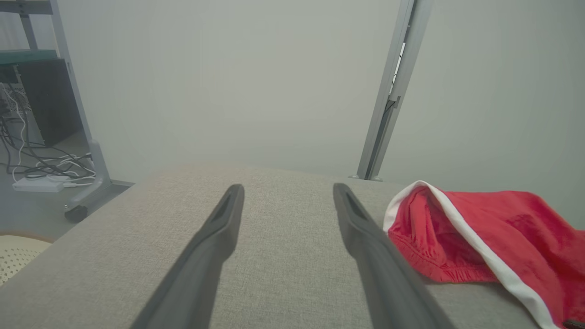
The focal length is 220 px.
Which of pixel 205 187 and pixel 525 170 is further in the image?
pixel 525 170

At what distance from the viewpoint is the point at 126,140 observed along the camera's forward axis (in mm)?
783

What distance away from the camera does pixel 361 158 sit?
710 mm

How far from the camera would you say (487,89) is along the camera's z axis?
0.58m

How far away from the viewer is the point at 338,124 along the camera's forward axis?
0.67 m

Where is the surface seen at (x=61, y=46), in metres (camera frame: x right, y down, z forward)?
(-0.711, -0.387, 0.651)

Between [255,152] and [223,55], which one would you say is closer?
[223,55]

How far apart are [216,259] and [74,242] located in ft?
0.96

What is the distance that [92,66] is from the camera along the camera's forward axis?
26.56 inches

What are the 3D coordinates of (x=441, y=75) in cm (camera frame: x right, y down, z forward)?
(39.4, -25.7, 58.1)

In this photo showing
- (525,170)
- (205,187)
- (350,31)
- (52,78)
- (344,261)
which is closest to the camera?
(344,261)

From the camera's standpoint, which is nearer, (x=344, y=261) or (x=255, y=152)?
(x=344, y=261)

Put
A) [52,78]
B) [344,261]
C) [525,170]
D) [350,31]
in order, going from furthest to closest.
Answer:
[52,78], [525,170], [350,31], [344,261]

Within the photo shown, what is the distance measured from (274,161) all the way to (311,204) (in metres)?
0.43

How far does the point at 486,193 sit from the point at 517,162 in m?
0.56

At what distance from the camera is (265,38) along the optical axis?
590mm

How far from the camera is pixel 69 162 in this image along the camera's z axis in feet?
3.51

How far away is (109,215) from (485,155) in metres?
0.91

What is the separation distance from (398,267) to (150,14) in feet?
2.67

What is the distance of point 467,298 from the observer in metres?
0.21

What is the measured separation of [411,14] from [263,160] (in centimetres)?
56.3

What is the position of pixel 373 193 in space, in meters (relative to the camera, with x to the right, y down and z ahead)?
(0.141, 0.037, 0.389)

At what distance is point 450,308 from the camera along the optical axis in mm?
202
